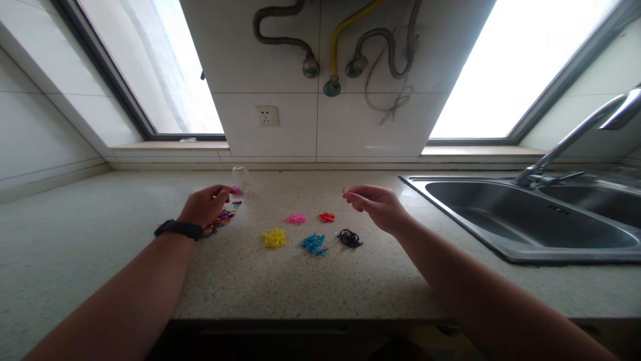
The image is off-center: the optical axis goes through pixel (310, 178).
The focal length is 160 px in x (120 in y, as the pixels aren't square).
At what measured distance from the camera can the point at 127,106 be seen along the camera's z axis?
27.14 inches

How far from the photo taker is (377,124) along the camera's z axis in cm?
57.7

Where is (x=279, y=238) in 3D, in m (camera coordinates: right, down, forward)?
(-0.065, 0.169, 0.330)

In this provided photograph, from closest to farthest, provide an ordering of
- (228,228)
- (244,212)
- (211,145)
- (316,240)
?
(316,240) < (228,228) < (244,212) < (211,145)

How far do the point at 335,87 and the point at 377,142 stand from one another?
301 mm

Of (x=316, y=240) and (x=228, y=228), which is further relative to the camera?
(x=228, y=228)

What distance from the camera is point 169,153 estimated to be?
0.675 meters

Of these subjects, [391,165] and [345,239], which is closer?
[345,239]

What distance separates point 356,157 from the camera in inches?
26.16

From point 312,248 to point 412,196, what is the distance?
1.267ft

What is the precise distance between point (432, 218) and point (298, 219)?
34.2 centimetres

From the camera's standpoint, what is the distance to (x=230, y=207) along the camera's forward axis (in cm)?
44.2

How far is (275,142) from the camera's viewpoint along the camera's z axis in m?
0.629

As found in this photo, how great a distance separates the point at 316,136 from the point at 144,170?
0.793 metres

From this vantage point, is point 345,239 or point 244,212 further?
point 244,212

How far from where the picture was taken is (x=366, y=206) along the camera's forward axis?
244 millimetres

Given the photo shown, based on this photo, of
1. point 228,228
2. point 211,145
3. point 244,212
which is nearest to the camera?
point 228,228

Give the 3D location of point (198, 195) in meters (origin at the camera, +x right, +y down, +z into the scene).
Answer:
(-0.229, 0.047, 0.322)

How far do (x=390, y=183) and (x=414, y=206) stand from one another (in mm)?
151

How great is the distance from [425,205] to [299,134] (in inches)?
20.73

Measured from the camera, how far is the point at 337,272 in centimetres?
26.9

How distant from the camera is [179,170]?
0.685m

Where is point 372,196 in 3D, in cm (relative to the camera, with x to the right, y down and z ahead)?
(10.6, 4.0, 26.4)
